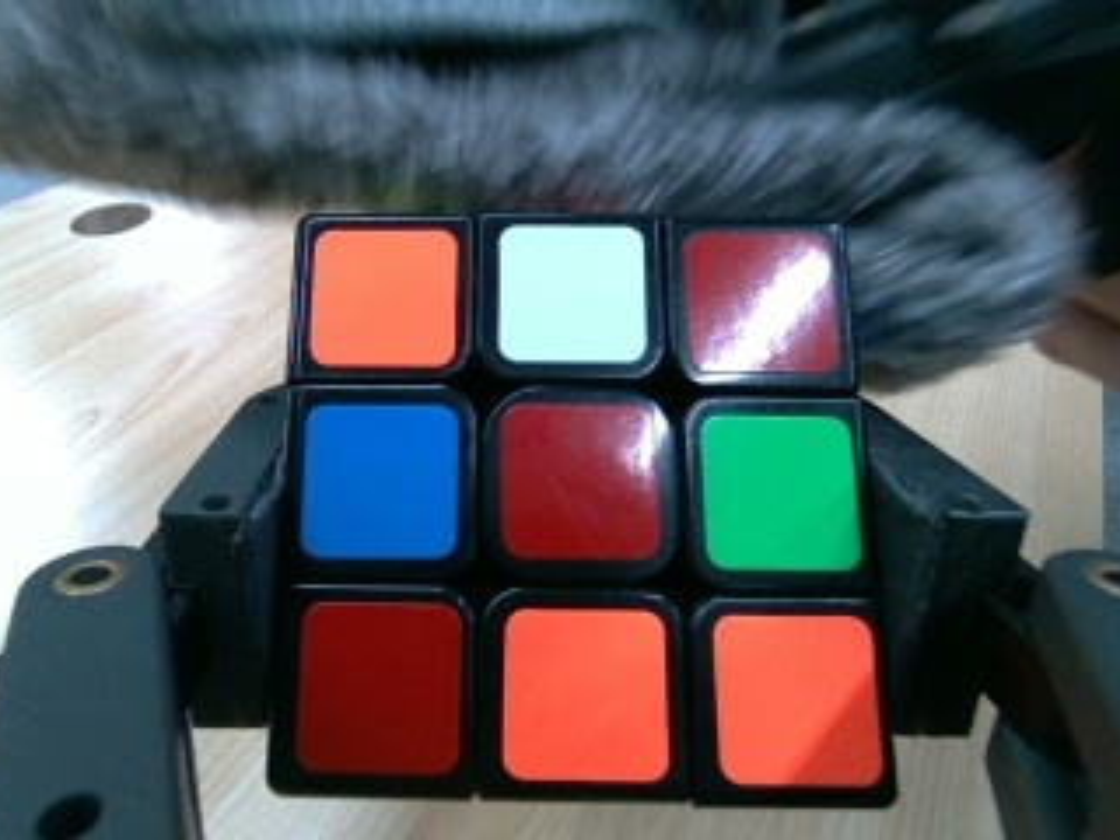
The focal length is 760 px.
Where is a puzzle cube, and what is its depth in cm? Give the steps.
Position in the image: (579, 509)
Endpoints: (581, 797), (595, 219)
Span in the image = √((595 − 581)² + (797 − 219)²) = 578 px
Physical span ≈ 6.1 cm
Depth = focal length × physical span / span in the image = 760 × 6.1 / 578 = 8.0 cm
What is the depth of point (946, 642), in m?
0.07
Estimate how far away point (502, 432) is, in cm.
8.2
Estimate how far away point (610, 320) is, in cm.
8.4
